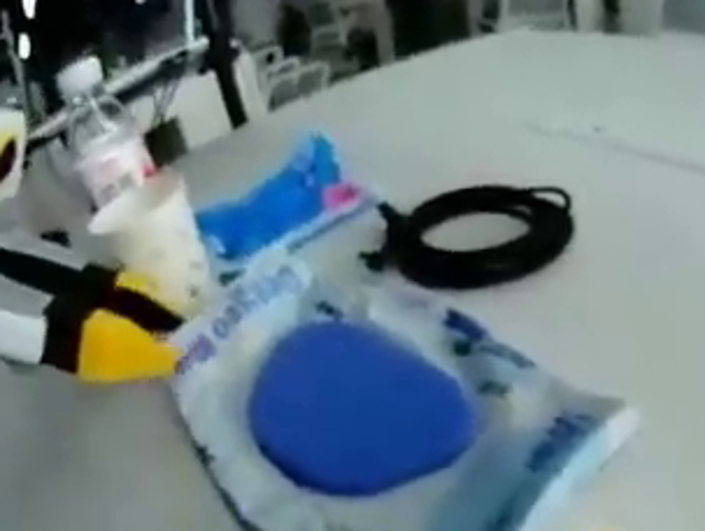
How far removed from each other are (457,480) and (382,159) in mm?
335

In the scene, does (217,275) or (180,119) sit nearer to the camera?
(217,275)

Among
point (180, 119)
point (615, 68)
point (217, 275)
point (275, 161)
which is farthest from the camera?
point (180, 119)

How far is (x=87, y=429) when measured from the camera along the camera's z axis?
24.8cm

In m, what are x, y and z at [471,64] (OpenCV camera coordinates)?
(0.173, -0.328, 0.734)

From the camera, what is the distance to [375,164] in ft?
1.426

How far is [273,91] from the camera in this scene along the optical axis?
222.5 centimetres

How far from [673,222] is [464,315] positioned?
15.6 cm

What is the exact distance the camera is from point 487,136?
1.421ft

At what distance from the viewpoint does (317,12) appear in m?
3.954

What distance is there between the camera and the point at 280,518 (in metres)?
0.158

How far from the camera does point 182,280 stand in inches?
11.17

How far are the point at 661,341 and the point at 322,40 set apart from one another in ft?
14.455

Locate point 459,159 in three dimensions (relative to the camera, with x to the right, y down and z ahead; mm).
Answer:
(87, -90, 402)

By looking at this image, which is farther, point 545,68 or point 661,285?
point 545,68

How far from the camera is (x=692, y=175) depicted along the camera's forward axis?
0.299m

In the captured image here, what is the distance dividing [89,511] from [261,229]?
0.222 meters

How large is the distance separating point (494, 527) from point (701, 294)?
0.164m

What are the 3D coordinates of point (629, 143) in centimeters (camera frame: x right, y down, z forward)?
(22.7, -11.2, 36.4)

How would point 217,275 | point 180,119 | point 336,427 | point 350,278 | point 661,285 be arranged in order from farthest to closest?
point 180,119 > point 217,275 > point 350,278 > point 661,285 > point 336,427

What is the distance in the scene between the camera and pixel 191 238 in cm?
28.7

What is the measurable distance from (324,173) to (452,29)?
11.525 feet

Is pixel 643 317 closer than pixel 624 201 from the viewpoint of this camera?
Yes
